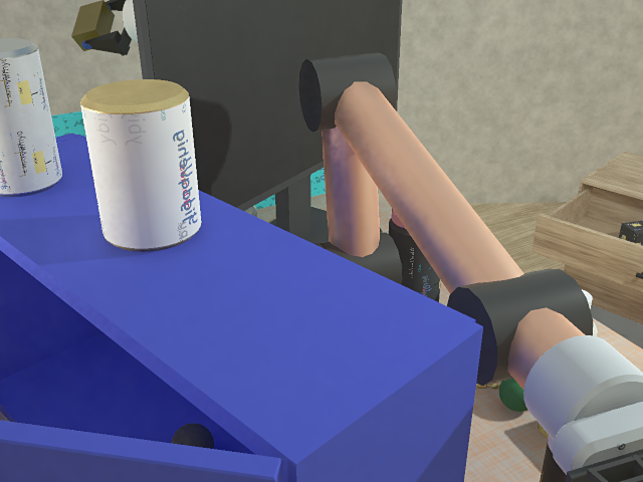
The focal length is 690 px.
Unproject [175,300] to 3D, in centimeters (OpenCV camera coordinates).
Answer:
(-9.5, 3.9, 44.9)

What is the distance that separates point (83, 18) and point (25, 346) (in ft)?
1.999

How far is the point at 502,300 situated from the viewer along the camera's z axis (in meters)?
0.501

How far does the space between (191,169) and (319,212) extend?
651 millimetres

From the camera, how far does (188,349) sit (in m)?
0.402

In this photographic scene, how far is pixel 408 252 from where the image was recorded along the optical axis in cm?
84.8

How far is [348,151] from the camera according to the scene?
727 millimetres

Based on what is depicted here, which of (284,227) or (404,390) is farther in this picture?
(284,227)

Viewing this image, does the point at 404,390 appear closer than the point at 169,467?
No

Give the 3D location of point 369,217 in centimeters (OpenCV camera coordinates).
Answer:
(5.2, -2.6, 75.5)

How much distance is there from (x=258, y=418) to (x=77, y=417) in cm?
42.7

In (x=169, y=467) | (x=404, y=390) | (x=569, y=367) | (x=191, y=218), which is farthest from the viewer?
(x=191, y=218)

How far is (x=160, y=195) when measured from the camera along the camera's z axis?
1.596ft

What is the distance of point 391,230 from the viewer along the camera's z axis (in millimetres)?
857

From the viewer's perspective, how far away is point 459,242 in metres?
0.557

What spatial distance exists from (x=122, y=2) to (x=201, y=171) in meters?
0.489

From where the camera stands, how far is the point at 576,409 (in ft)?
1.363
